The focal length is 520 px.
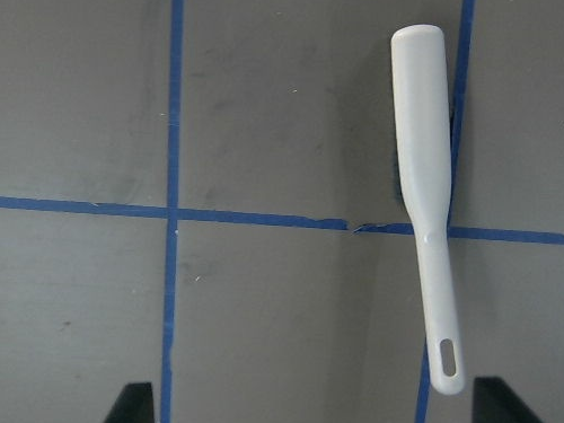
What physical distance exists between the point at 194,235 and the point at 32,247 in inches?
5.74

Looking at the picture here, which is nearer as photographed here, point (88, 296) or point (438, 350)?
point (438, 350)

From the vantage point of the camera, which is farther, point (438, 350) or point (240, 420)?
point (240, 420)

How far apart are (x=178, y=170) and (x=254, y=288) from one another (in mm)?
123

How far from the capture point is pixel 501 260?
18.28 inches

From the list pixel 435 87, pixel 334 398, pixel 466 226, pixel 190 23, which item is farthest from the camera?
pixel 334 398

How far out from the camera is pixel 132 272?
46.6cm

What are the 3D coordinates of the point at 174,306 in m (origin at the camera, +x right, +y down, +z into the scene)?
(-0.097, 0.085, 0.472)

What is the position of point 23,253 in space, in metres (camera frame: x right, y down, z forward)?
(-0.231, 0.037, 0.463)

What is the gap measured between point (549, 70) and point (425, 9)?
115 millimetres

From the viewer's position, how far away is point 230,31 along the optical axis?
42.7 centimetres

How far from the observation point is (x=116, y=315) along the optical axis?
474 millimetres

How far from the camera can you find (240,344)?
47.9 centimetres

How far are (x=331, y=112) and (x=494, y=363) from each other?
0.273 m

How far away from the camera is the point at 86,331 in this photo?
47.7cm

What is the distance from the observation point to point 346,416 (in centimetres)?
49.3

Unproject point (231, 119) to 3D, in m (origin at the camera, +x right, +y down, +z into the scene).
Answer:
(-0.042, -0.078, 0.441)

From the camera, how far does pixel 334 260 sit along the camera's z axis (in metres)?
0.464

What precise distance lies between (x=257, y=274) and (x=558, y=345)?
28.0 cm

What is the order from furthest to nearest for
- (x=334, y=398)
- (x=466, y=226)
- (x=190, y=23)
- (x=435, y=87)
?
(x=334, y=398), (x=466, y=226), (x=190, y=23), (x=435, y=87)

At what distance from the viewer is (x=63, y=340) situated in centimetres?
47.8

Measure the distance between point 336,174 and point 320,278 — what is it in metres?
0.094

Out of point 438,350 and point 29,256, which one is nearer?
point 438,350
